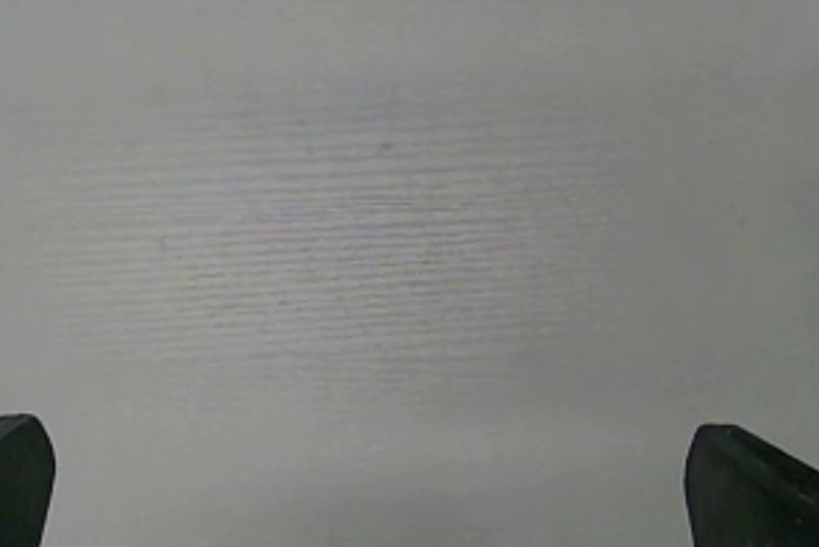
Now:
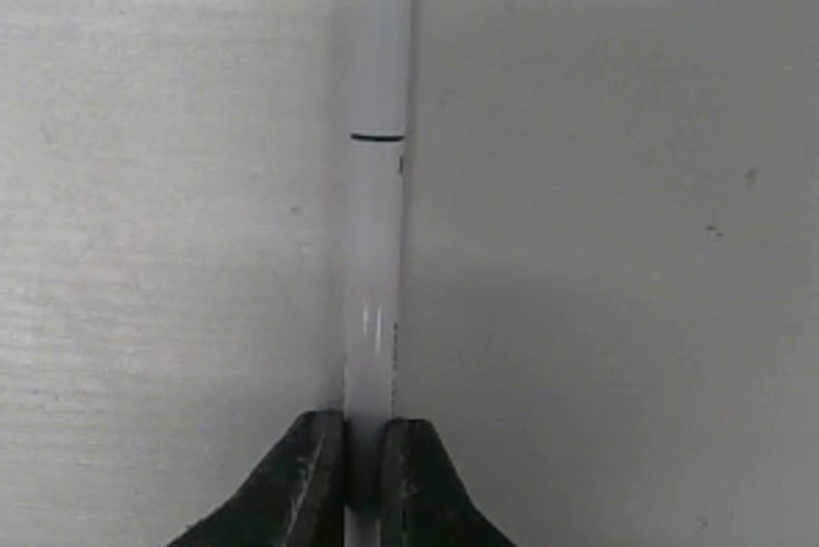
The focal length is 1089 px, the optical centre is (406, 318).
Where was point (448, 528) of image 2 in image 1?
on the gripper
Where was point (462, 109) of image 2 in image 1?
out of view
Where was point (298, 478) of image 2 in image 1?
on the gripper
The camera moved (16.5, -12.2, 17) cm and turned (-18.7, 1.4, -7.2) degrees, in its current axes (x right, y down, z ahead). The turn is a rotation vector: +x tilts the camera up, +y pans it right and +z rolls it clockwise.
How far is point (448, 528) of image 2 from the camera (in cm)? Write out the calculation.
Match in image 1: it moves with the camera, so can't triangulate
Depth ≈ 10.2 cm
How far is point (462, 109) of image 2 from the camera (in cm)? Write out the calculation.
Match in image 1: out of view, so can't triangulate
Depth ≈ 13.9 cm
